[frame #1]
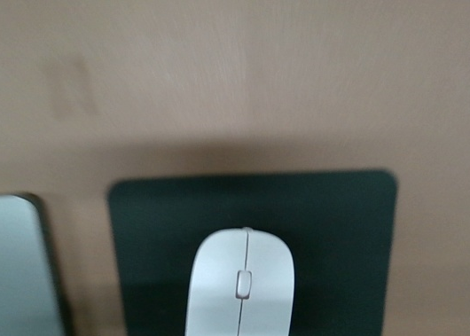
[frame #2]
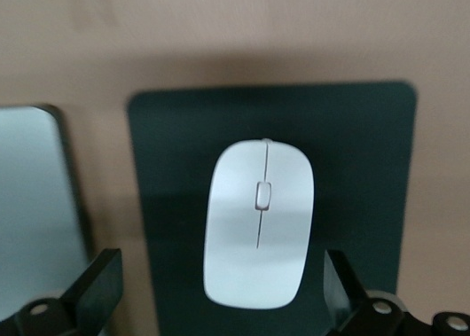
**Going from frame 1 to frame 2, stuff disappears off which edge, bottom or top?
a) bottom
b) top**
b

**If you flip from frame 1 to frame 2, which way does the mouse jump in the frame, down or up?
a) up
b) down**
a

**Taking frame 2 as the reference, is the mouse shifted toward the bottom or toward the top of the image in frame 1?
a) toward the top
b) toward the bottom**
b

